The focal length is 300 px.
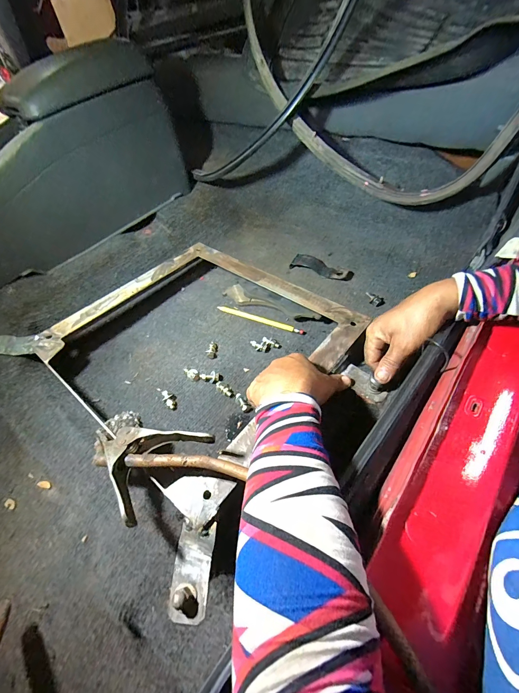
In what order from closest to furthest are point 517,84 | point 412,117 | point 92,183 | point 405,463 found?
point 405,463, point 517,84, point 412,117, point 92,183

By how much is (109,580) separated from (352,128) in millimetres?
764

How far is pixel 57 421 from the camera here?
0.428 meters

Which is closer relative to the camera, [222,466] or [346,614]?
[346,614]

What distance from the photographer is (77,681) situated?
29.8cm

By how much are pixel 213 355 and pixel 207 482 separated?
22.1 cm

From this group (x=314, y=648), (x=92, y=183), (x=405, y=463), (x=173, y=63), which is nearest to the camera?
(x=314, y=648)

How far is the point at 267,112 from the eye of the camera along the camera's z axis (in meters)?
0.605

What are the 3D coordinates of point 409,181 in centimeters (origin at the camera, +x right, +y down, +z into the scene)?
(28.3, -31.1, 56.9)

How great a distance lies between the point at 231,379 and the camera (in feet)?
1.594

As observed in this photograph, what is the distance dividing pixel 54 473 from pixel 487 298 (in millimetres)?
557

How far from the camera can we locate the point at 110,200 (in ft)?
1.991

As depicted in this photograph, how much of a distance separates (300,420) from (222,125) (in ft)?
2.593

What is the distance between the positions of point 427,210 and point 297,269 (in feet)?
0.874

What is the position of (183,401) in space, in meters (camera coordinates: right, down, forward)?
(-0.118, 0.085, 0.468)

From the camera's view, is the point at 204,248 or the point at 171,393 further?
the point at 204,248

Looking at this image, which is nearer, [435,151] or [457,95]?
[457,95]

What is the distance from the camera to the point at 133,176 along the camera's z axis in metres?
0.616

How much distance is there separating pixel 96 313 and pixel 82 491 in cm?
27.5

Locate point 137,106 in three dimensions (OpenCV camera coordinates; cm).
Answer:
(-22.4, -44.3, 55.6)

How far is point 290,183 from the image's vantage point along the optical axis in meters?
0.709

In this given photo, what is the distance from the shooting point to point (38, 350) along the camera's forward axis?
0.457 metres

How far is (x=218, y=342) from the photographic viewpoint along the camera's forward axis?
0.527 meters
